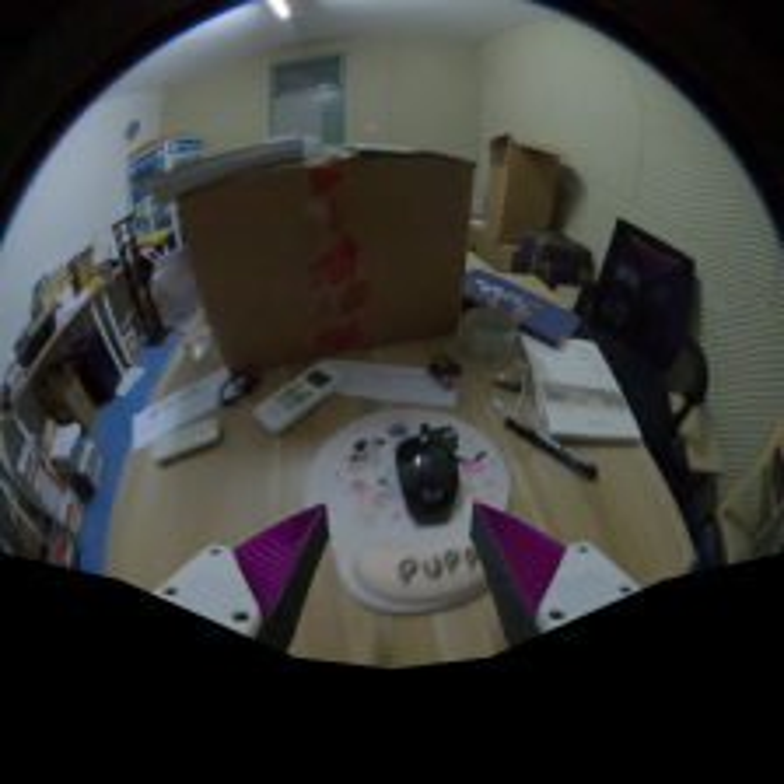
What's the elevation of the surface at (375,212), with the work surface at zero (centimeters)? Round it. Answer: Its height is 23 centimetres.
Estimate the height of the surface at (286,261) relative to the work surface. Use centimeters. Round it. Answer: Its height is 18 centimetres.
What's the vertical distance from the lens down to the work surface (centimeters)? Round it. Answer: The camera is at 30 centimetres.
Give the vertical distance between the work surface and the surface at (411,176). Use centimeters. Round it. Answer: It's 28 centimetres up.
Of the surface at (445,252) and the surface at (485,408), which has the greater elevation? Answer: The surface at (445,252) is higher.
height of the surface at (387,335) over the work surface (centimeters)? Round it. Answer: It's 2 centimetres up.
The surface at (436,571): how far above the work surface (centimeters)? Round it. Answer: It's 2 centimetres up.
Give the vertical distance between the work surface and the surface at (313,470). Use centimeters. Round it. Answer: It's 0 centimetres up.
